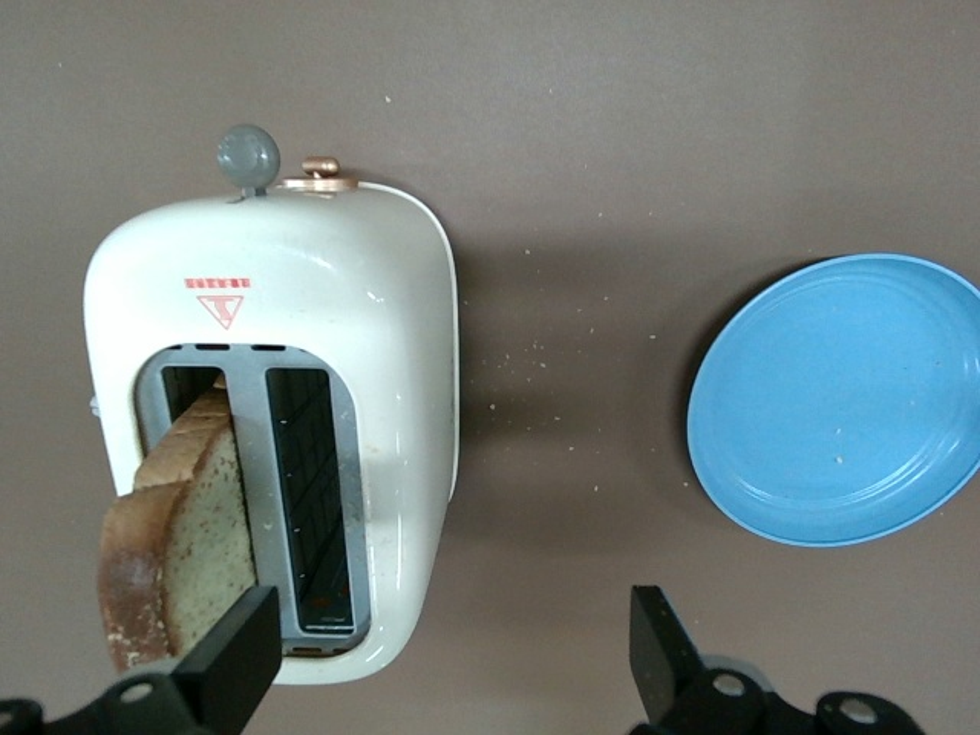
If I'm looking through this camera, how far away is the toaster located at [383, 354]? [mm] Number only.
225
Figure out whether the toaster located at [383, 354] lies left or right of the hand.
left
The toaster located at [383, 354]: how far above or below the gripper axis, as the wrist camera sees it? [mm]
up 64
